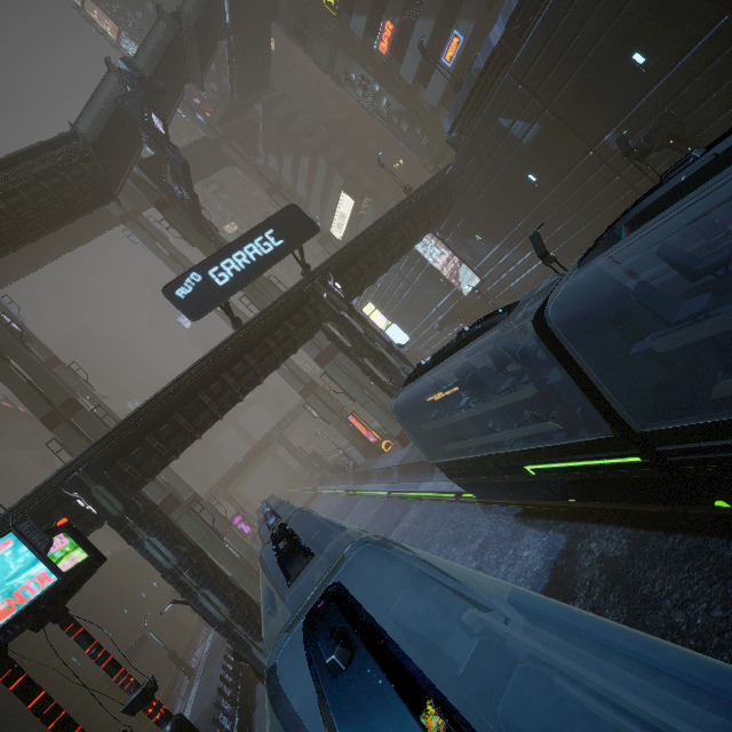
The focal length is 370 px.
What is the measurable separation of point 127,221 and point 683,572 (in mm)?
49410

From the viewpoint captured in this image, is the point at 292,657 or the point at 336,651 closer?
the point at 336,651

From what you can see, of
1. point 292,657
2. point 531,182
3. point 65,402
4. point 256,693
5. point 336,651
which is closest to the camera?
point 336,651

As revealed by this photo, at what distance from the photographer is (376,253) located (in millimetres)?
21609

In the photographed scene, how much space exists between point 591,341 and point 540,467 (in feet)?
13.1

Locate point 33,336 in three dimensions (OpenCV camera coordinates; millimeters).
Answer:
(-30554, -2682, 33656)

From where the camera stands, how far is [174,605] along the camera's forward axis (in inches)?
1736

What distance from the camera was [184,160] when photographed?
24438 mm

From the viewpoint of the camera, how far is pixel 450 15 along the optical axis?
27.4 metres

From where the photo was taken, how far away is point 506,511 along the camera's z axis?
13.9 meters

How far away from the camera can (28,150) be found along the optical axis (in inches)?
854

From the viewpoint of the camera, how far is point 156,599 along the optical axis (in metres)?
45.2

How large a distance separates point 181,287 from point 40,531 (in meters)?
10.5

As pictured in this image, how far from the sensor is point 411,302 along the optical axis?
37531 millimetres

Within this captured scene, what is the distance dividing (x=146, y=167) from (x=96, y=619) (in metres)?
39.5

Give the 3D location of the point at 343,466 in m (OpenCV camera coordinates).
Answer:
(-2.67, 11.98, 43.81)

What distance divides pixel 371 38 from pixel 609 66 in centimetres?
2423

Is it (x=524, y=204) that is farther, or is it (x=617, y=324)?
(x=524, y=204)

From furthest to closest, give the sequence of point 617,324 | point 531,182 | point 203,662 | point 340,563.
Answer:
point 203,662
point 531,182
point 617,324
point 340,563

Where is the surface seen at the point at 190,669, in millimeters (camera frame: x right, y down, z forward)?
(-13199, 22829, 27516)

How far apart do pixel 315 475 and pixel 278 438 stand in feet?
32.4

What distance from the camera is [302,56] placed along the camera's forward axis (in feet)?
175

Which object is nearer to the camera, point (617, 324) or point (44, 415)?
point (617, 324)
